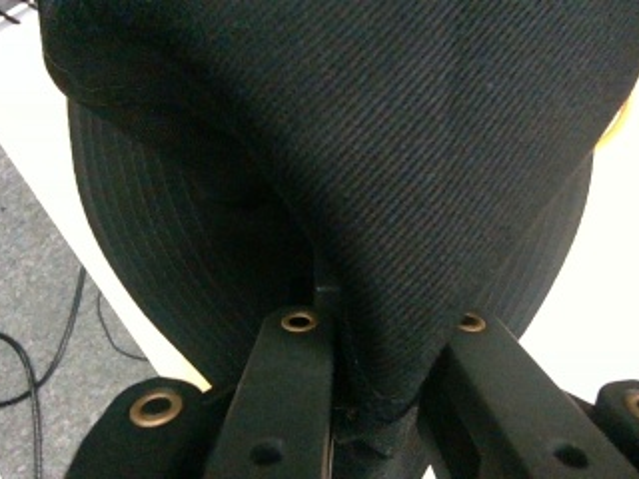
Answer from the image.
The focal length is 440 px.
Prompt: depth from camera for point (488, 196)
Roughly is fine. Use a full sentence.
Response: Looking through the camera, point (488, 196) is about 0.06 m away.

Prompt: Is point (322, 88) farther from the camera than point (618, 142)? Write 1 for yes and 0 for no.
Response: 0

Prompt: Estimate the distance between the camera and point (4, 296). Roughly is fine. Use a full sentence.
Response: The depth at point (4, 296) is 0.96 m.

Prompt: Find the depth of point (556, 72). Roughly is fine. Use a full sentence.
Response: Point (556, 72) has a depth from the camera of 0.06 m.

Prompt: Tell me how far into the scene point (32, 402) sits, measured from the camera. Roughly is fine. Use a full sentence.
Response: From where the picture was taken, point (32, 402) is about 0.91 m away.

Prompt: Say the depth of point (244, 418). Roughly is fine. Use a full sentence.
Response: Point (244, 418) sits 0.06 m from the camera.

